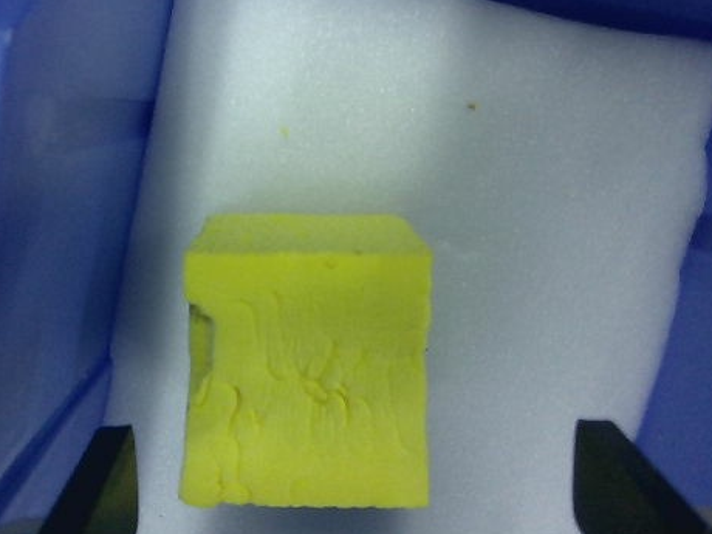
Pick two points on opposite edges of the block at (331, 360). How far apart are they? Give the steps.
Physical size ≈ 5.4 cm
Edges: (191, 359), (424, 362)
Size in pixels = √((424 - 191)² + (362 - 359)²) = 233 px
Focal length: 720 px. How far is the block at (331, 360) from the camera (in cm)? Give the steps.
Depth = focal length × physical size / size in pixels = 720 × 5.4 / 233 = 16.7 cm
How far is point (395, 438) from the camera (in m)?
0.166
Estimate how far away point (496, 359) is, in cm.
22.4
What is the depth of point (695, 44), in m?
0.215
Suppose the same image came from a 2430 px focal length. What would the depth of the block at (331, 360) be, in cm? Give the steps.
Depth = focal length × physical size / size in pixels = 2430 × 5.4 / 233 = 56.3 cm
